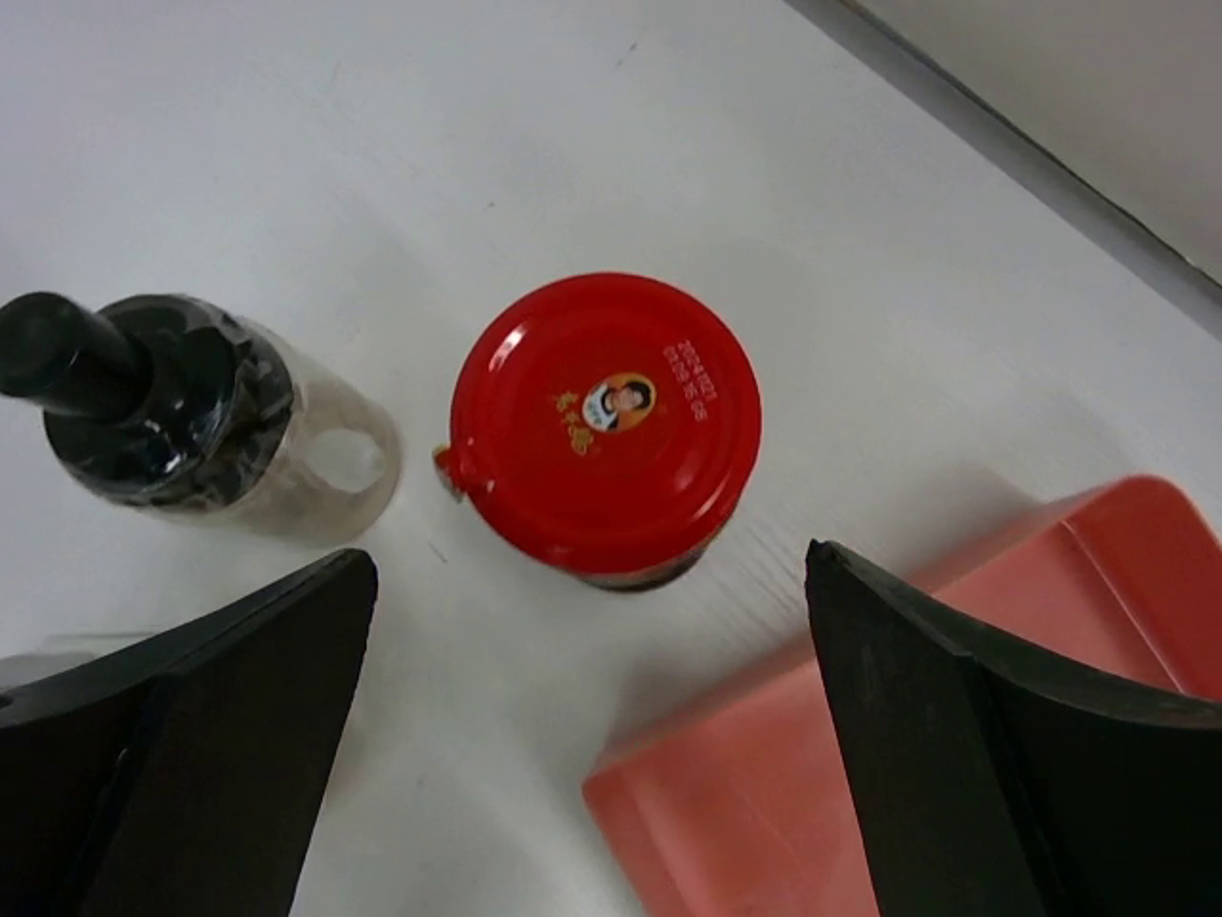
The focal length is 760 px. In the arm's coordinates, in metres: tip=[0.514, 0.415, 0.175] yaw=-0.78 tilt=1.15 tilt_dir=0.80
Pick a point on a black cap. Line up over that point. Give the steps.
Black cap: pixel (65, 362)
Where the gripper would land: (590, 565)
Error right in the image ≈ -0.112 m
Error up in the image ≈ 0.044 m
Image right, in the arm's axes = (cos(yaw), sin(yaw)) = (cos(-0.78), sin(-0.78)) = (0.711, -0.703)
Image up, in the arm's axes = (-sin(yaw), cos(yaw)) = (0.703, 0.711)
Move = error right × image right + error up × image up = -0.112 × (0.711, -0.703) + 0.044 × (0.703, 0.711) = (-0.049, 0.110) m
Target = tip + move = (0.514, 0.415) + (-0.049, 0.110) = (0.465, 0.525) m
Length of the move = √((-0.049)² + 0.110²) = 0.120 m
Lined up before the move (within 0.02 m)? 0.120 ≥ 0.02, so no
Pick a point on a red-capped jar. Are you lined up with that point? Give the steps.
Red-capped jar: pixel (604, 447)
Where the gripper would land: (590, 565)
Error right in the image ≈ 0.003 m
Error up in the image ≈ 0.024 m
Image right, in the arm's axes = (cos(yaw), sin(yaw)) = (cos(-0.78), sin(-0.78)) = (0.711, -0.703)
Image up, in the arm's axes = (-sin(yaw), cos(yaw)) = (0.703, 0.711)
Move = error right × image right + error up × image up = 0.003 × (0.711, -0.703) + 0.024 × (0.703, 0.711) = (0.019, 0.015) m
Target = tip + move = (0.514, 0.415) + (0.019, 0.015) = (0.533, 0.430) m
Length of the move = √(0.019² + 0.015²) = 0.024 m
Lined up (within 0.02 m)? 0.024 ≥ 0.02, so no
